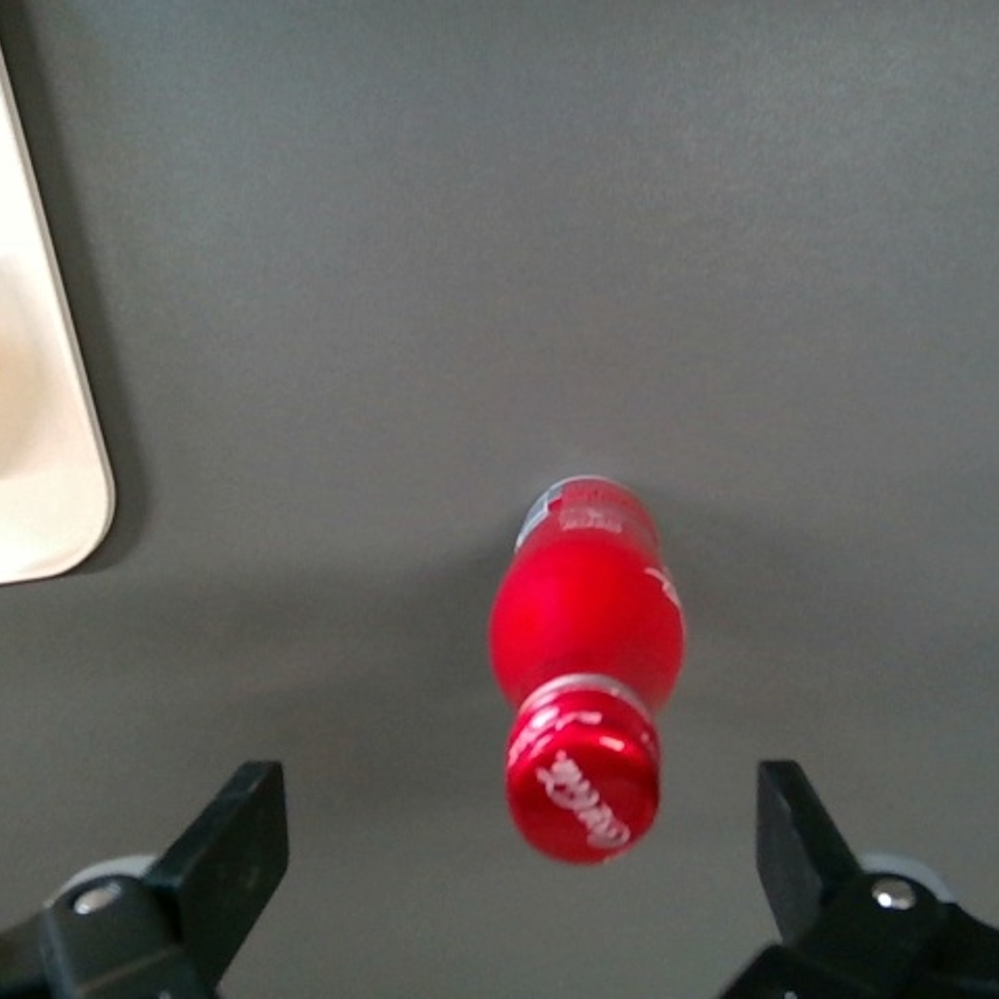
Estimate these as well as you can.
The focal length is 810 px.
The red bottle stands 7.3 inches high.
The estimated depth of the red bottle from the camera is 6.9 inches.
